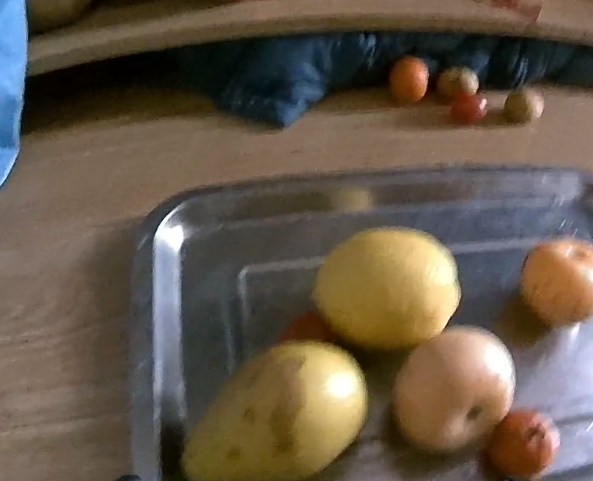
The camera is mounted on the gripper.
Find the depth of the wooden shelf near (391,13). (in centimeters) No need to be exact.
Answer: 35 cm.
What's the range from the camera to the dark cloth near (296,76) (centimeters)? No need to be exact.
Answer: 37 cm.
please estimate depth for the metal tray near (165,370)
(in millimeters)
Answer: 234 mm.
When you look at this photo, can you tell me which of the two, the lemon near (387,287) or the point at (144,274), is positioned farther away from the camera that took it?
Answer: The point at (144,274).
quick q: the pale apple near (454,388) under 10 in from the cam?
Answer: Yep.
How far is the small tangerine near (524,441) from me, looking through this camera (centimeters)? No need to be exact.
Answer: 20 cm.
